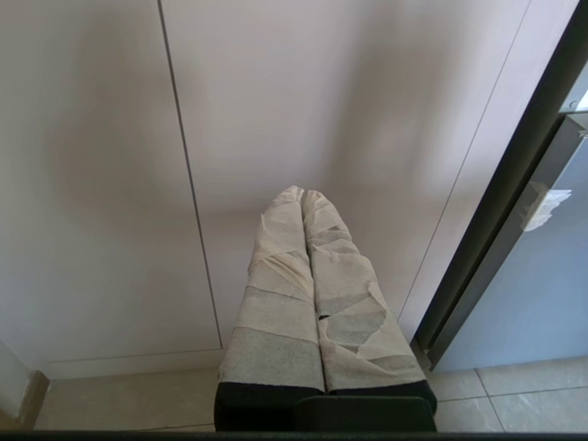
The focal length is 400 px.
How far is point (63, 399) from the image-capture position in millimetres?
1036

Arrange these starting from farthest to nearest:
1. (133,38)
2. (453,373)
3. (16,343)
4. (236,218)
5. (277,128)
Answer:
(453,373)
(16,343)
(236,218)
(277,128)
(133,38)

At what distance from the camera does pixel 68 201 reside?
24.30 inches

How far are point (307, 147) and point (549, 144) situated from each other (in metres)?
0.387

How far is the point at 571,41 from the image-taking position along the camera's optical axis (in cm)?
58.4

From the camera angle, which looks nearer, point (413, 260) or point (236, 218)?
point (236, 218)

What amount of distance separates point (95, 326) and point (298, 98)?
2.219 ft

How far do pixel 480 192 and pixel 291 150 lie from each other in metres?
0.375

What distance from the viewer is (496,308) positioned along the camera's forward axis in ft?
2.962

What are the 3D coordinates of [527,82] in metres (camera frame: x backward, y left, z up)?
(-0.608, -0.340, 0.201)

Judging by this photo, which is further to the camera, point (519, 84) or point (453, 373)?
point (453, 373)

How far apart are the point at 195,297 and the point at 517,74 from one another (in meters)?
0.702

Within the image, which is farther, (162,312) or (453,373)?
(453,373)

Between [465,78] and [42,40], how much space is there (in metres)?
0.554

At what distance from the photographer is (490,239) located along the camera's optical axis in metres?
0.816

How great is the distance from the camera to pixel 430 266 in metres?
0.903

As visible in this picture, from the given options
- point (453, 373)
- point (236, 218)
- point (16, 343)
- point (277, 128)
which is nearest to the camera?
point (277, 128)

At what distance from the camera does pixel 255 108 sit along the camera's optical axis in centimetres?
56.4

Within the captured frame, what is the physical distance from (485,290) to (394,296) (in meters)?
0.197

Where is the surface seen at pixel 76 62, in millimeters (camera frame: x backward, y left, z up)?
(-478, 270, 196)

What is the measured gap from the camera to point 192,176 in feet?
2.055

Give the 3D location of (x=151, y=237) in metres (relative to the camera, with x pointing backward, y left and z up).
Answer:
(-0.704, 0.258, -0.031)

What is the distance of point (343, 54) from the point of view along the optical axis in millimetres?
527
